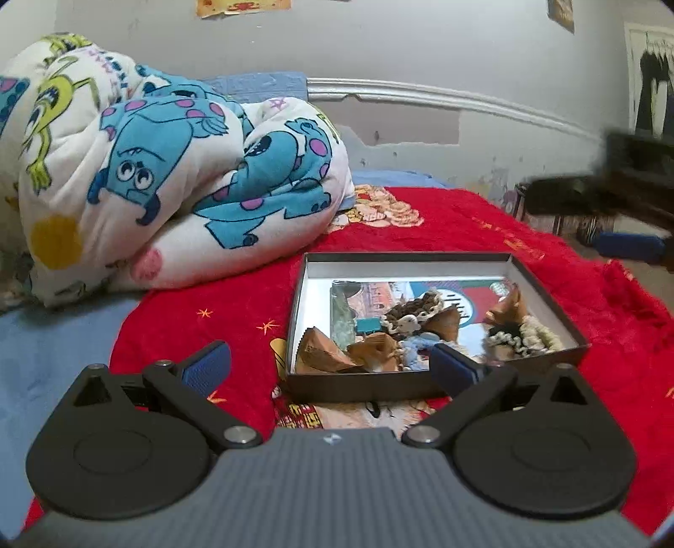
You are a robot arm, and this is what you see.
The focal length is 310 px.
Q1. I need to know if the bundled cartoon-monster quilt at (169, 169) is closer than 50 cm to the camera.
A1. yes

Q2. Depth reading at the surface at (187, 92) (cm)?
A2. approximately 54.0 cm

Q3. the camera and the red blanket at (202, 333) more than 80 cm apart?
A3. no

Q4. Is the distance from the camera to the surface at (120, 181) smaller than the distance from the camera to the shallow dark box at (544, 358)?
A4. no

